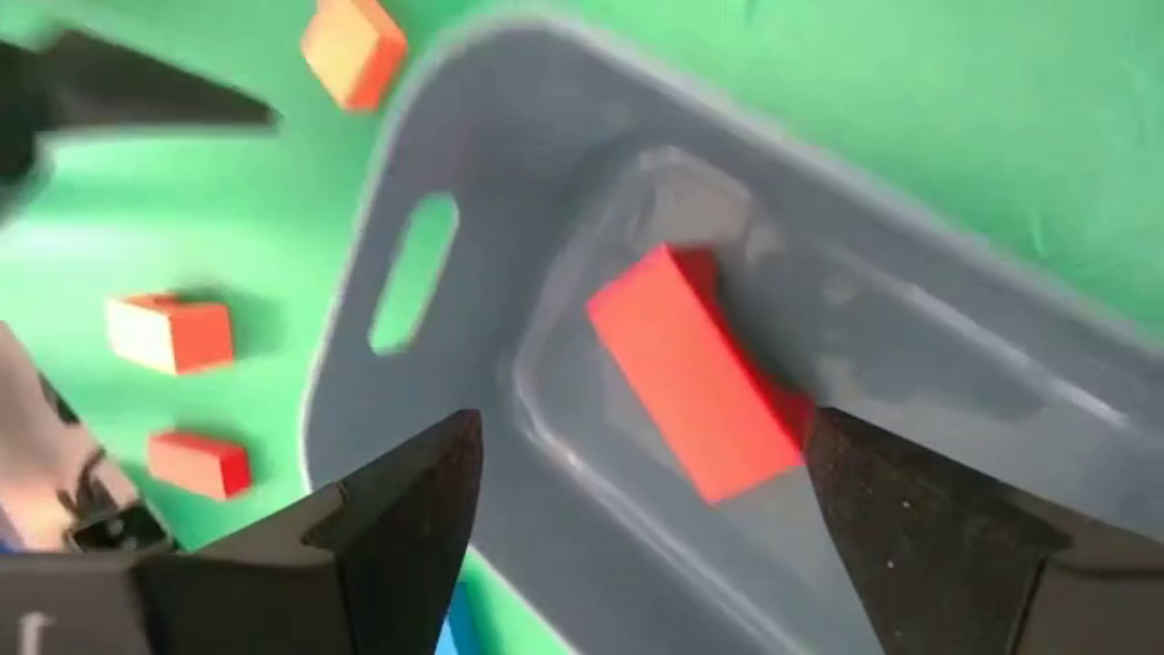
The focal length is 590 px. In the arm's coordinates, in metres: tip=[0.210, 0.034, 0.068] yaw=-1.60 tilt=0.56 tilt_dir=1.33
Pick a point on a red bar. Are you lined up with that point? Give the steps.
Red bar: pixel (701, 373)
Where the gripper would land: (713, 371)
Error right in the picture ≈ -0.003 m
Error up in the picture ≈ -0.001 m
Picture right, in the arm's axes = (cos(yaw), sin(yaw)) = (cos(-1.60), sin(-1.60)) = (-0.029, -1.000)
Picture up, in the arm's axes = (-sin(yaw), cos(yaw)) = (1.000, -0.029)
Move = error right · picture right + error up · picture up = -0.003 · (-0.029, -1.000) + (-0.001) · (1.000, -0.029) = (-0.001, 0.003) m
New position = tip + move = (0.210, 0.034) + (-0.001, 0.003) = (0.209, 0.037) m
Length of the move = √((-0.001)² + 0.003²) = 0.003 m
Lined up (within 0.02 m)? 0.003 < 0.02, so yes
